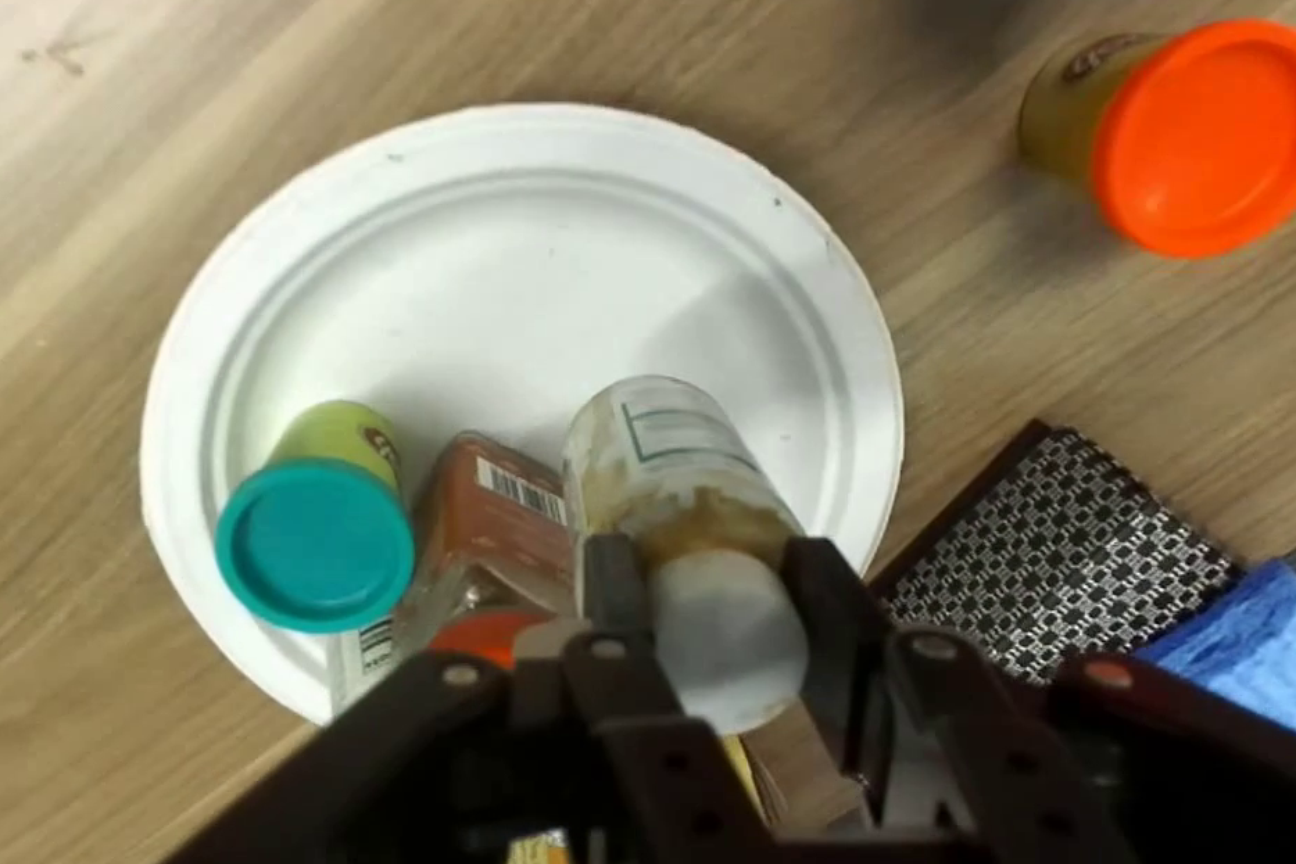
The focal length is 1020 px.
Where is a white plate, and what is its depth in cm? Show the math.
Location: (527, 253)
Edges: (141, 487), (865, 281)
Apparent span = √((865 − 141)² + (487 − 281)²) = 753 px
True span ≈ 20.8 cm
Depth = focal length × true span / apparent span = 1020 × 20.8 / 753 = 28.2 cm
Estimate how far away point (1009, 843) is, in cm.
8.6
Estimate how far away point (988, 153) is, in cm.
27.8
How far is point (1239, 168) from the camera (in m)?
0.23
